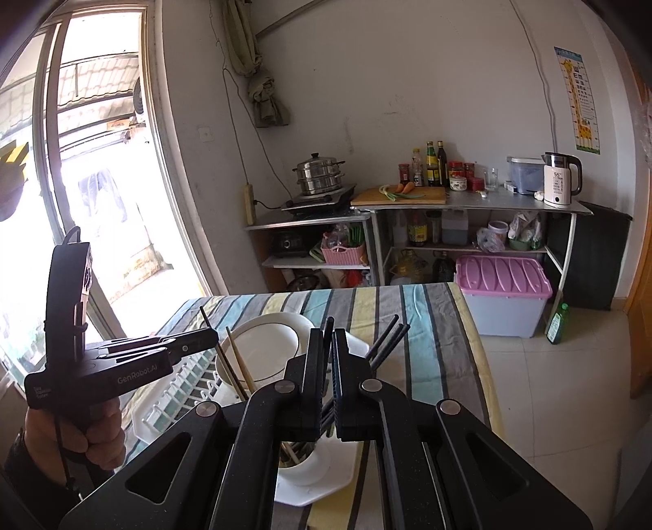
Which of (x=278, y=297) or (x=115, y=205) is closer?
(x=278, y=297)

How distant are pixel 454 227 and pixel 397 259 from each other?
0.393 meters

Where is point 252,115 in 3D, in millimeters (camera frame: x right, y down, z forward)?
(-460, -1016, 1343)

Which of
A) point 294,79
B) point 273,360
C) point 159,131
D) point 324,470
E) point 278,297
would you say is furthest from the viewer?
point 294,79

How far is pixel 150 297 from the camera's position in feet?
8.431

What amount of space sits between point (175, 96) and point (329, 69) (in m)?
0.920

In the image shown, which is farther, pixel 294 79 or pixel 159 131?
pixel 294 79

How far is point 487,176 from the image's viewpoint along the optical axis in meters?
1.068

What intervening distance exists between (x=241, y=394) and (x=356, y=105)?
60.85 inches

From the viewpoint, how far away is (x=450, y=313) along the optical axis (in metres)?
0.416

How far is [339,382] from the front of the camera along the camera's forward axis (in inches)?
3.22

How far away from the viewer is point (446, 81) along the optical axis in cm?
96.2

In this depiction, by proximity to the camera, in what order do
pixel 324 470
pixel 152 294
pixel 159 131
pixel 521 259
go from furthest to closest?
1. pixel 152 294
2. pixel 521 259
3. pixel 159 131
4. pixel 324 470

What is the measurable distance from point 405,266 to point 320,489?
1337mm

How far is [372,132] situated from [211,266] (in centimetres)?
120.0

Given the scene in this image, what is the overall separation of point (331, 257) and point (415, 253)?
554 millimetres

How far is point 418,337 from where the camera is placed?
38.8 centimetres

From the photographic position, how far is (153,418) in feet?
0.937

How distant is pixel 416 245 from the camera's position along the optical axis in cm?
137.6

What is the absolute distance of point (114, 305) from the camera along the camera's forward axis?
250.7 centimetres

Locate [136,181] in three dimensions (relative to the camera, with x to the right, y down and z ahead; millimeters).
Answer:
(-2234, -1092, 2217)

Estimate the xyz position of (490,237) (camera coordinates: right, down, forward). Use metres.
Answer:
(0.914, -0.200, 1.149)

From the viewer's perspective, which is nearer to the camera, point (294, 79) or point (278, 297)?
point (278, 297)
